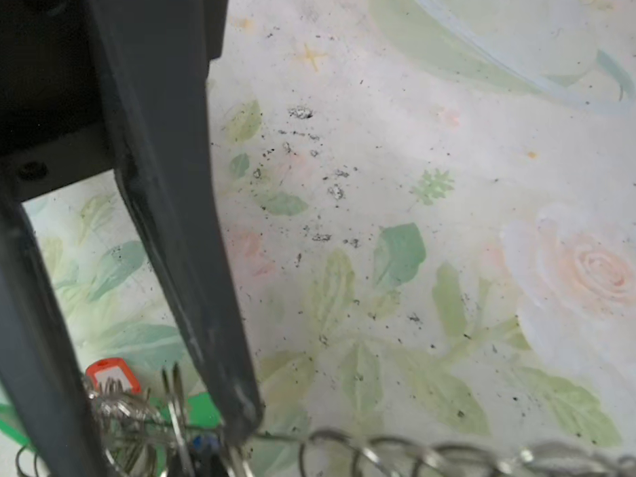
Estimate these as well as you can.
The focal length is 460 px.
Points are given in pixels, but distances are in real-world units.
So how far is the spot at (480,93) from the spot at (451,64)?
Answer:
0.034 m
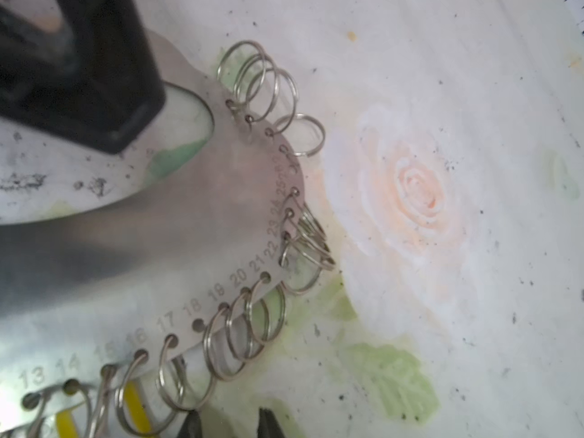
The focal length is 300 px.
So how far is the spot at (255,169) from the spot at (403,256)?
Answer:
0.087 m
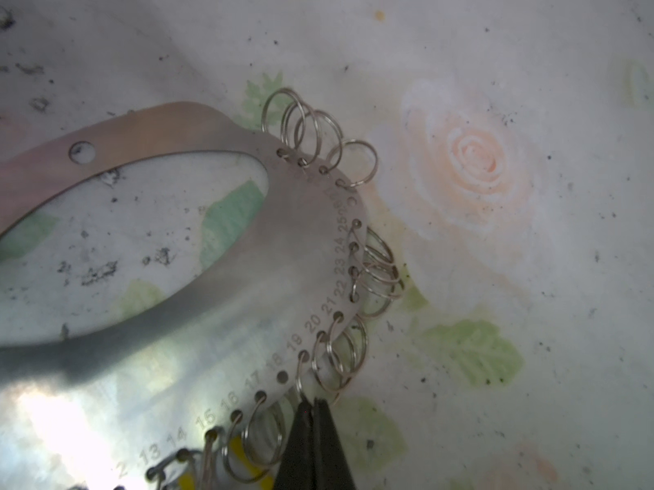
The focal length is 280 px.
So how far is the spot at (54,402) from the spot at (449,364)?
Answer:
0.149 m
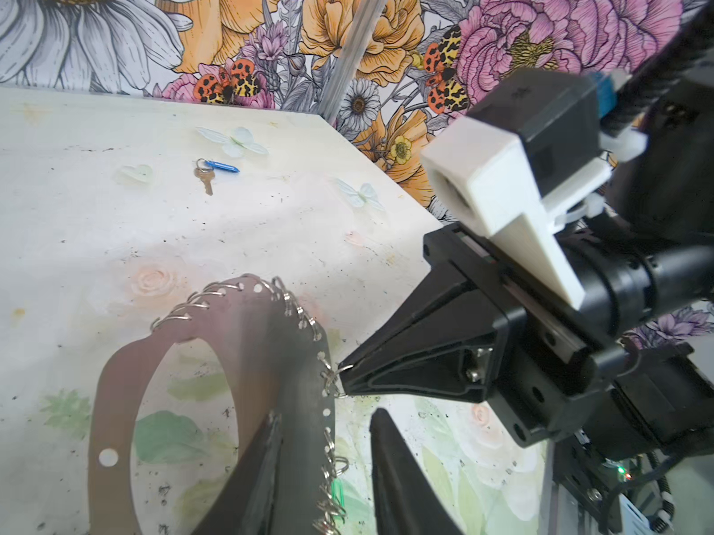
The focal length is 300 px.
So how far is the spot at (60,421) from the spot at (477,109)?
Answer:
0.275 m
